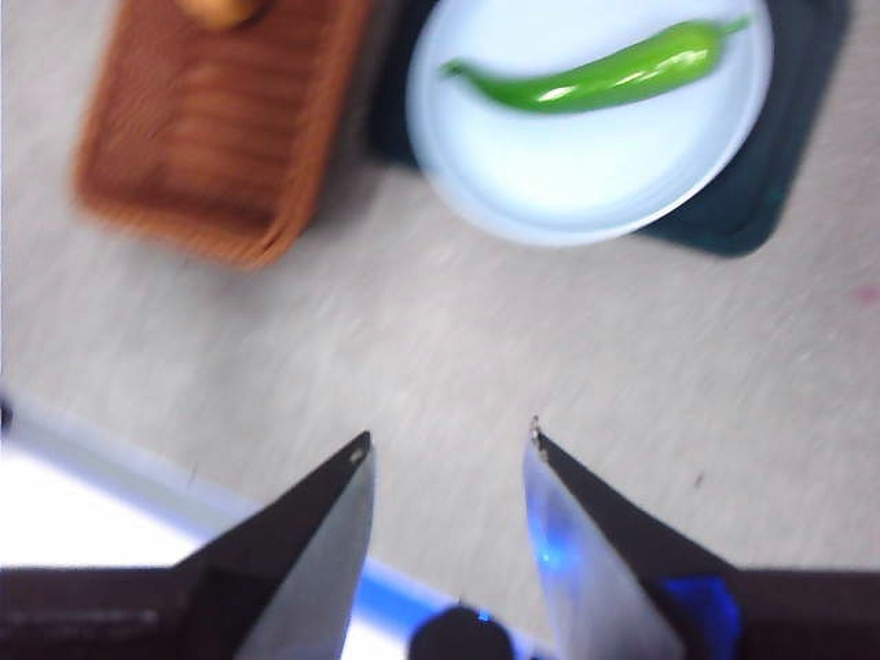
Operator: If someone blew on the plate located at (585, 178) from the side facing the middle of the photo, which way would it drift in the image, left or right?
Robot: Right.
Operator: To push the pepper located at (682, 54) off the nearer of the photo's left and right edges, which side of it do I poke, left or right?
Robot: Left.
